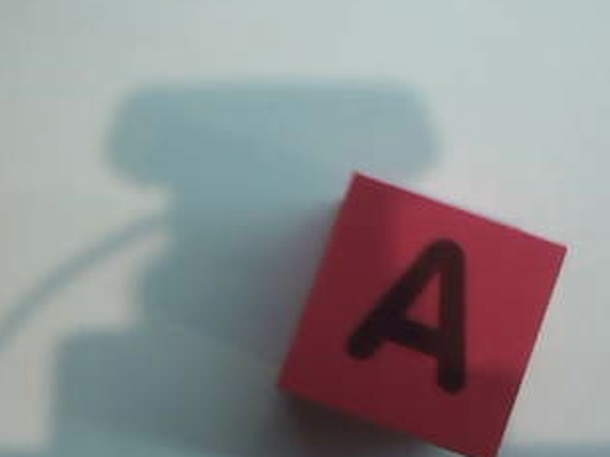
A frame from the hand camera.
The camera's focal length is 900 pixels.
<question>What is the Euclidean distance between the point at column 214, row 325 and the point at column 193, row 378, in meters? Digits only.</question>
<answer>0.016</answer>
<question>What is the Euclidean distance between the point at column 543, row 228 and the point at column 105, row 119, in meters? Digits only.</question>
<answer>0.127</answer>
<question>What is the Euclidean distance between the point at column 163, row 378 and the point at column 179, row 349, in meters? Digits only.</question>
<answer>0.009</answer>
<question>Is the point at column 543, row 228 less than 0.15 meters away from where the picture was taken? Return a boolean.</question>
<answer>false</answer>
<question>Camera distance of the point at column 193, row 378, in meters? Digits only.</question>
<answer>0.247</answer>
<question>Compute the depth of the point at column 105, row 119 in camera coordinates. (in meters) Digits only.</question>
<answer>0.255</answer>
